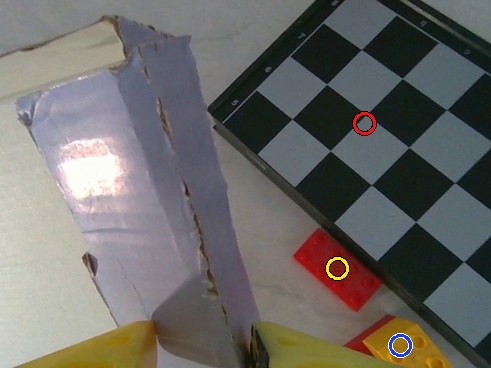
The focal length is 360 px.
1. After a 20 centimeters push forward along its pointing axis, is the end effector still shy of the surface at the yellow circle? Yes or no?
No.
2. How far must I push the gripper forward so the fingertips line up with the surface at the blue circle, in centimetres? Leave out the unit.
9.7
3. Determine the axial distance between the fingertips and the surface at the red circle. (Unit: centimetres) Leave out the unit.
20.7
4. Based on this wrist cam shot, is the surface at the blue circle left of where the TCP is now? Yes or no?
No.
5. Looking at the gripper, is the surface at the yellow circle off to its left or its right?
right
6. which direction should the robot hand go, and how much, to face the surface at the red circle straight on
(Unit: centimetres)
right: 12.7, then up: 0.9
